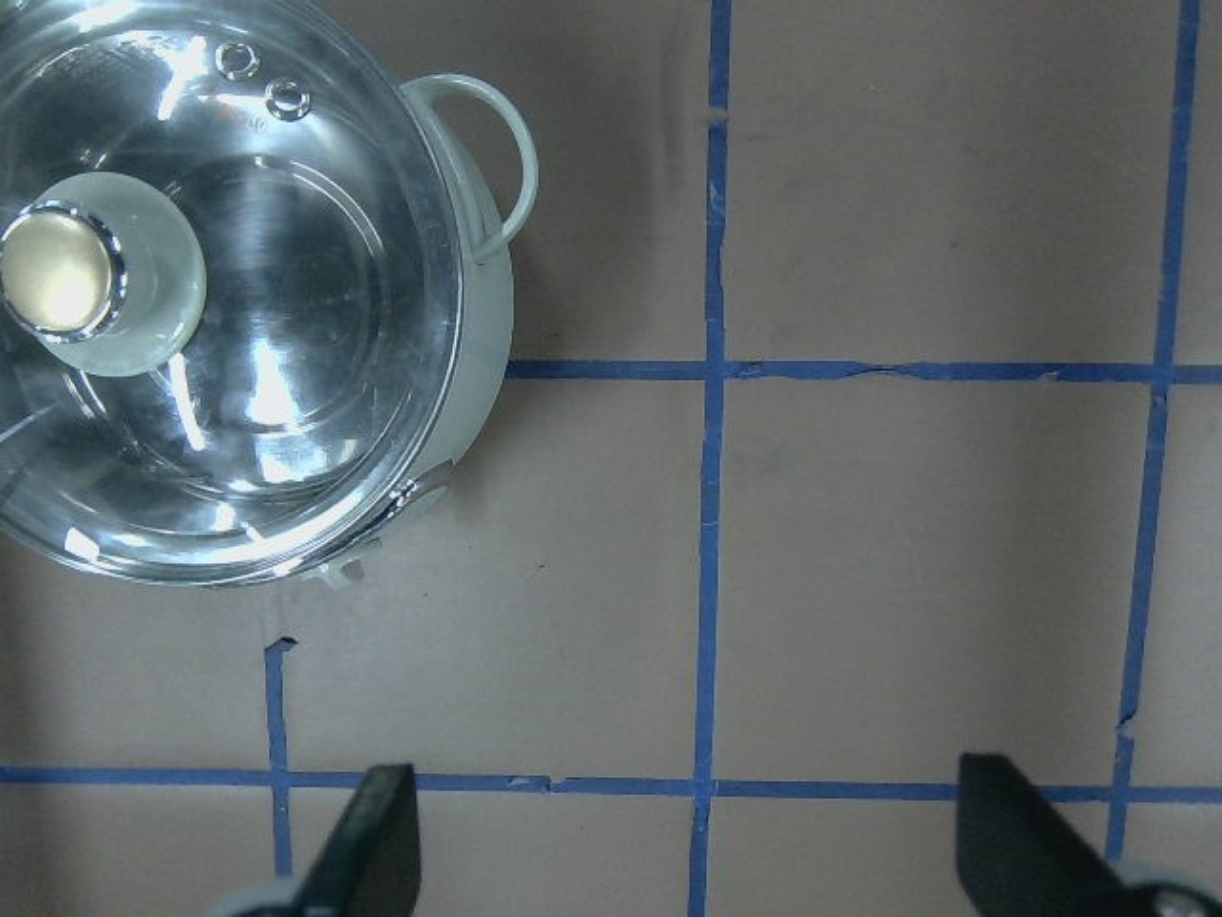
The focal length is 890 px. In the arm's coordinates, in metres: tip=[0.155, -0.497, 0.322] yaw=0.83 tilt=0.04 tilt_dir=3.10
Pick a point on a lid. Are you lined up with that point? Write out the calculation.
Lid: at (325, 234)
Where the gripper would land: (655, 516)
Error right in the picture ≈ -0.142 m
Error up in the picture ≈ 0.142 m
Picture right, in the arm's axes = (cos(yaw), sin(yaw)) = (cos(0.83), sin(0.83)) = (0.675, 0.738)
Picture up, in the arm's axes = (-sin(yaw), cos(yaw)) = (-0.738, 0.675)
Move = error right * picture right + error up * picture up = -0.142 * (0.675, 0.738) + 0.142 * (-0.738, 0.675) = (-0.201, -0.009) m
Target = tip + move = (0.155, -0.497) + (-0.201, -0.009) = (-0.046, -0.506) m
Length of the move = sqrt((-0.201)^2 + (-0.009)^2) = 0.201 m
Lined up (within 0.02 m)? 0.201 >= 0.02, so no
